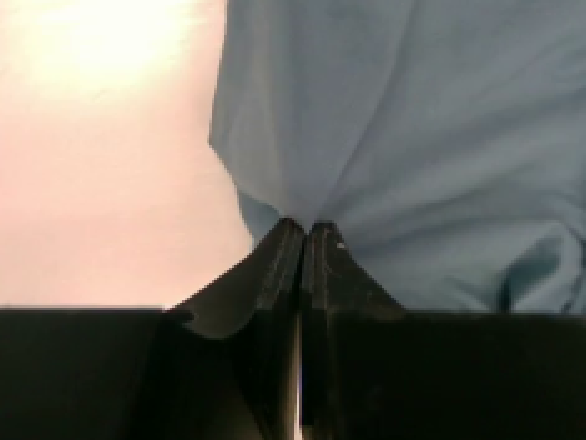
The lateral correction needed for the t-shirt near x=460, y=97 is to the right.
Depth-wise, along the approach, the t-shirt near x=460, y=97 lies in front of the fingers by 11 centimetres.
